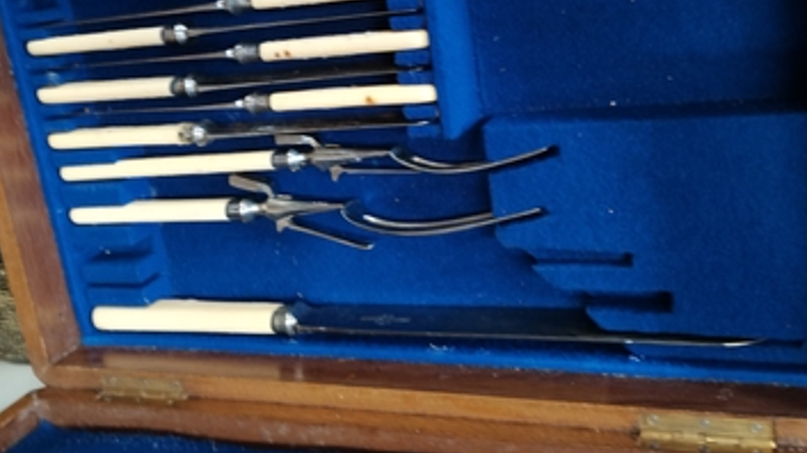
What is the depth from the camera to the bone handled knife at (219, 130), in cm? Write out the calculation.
Opposite edges: (47, 142), (438, 118)
Actual size across the line of sight ~ 29.5 cm
Size in pixels = sqrt((438 - 47)**2 + (142 - 118)**2) = 392 px
Focal length ~ 890 px
Depth = focal length * actual size / size in pixels = 890 * 29.5 / 392 = 67.0 cm
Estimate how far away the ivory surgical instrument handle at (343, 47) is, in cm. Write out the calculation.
Opposite edges: (258, 53), (428, 37)
Actual size across the line of sight ~ 11.4 cm
Size in pixels = sqrt((428 - 258)**2 + (53 - 37)**2) = 171 px
Depth = focal length * actual size / size in pixels = 890 * 11.4 / 171 = 59.3 cm
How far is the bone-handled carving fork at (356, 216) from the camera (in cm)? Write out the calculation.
Opposite edges: (69, 216), (542, 210)
Actual size across the line of sight ~ 35.9 cm
Size in pixels = sqrt((542 - 69)**2 + (216 - 210)**2) = 473 px
Depth = focal length * actual size / size in pixels = 890 * 35.9 / 473 = 67.5 cm
